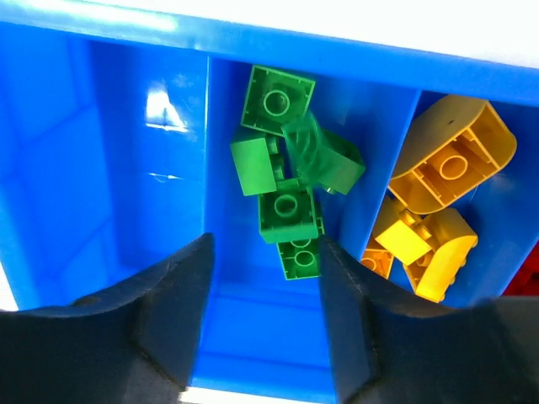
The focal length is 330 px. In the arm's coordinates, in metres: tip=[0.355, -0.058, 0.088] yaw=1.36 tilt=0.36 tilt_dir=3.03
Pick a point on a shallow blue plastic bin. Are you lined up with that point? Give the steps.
Shallow blue plastic bin: pixel (116, 130)
Where the gripper would land: (270, 195)
Error right in the image ≈ -0.097 m
Error up in the image ≈ 0.027 m
Image right, in the arm's axes = (cos(yaw), sin(yaw)) = (cos(1.36), sin(1.36)) = (0.209, 0.978)
Image up, in the arm's axes = (-sin(yaw), cos(yaw)) = (-0.978, 0.209)
Move = error right · image right + error up · image up = -0.097 · (0.209, 0.978) + 0.027 · (-0.978, 0.209) = (-0.047, -0.089) m
Goal = tip + move = (0.355, -0.058) + (-0.047, -0.089) = (0.308, -0.147) m
Distance to move = √((-0.047)² + (-0.089)²) = 0.101 m
Lined up (within 0.02 m)? 0.101 ≥ 0.02, so no
